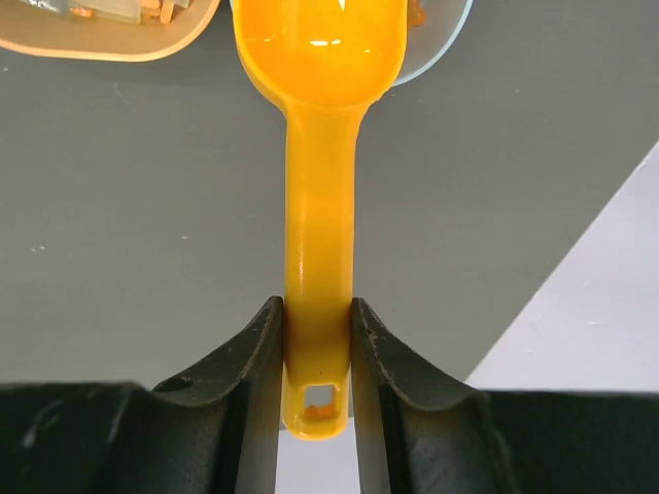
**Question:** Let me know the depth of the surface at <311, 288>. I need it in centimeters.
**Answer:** 12.4cm.

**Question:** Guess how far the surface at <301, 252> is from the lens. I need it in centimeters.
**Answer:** 12.2cm.

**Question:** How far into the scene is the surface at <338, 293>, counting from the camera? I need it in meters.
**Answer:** 0.125m.

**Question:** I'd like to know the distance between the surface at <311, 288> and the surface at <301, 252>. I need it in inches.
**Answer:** 0.5in.

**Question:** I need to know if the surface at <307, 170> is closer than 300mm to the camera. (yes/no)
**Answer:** Yes.

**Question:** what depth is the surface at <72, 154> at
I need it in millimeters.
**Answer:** 213mm.

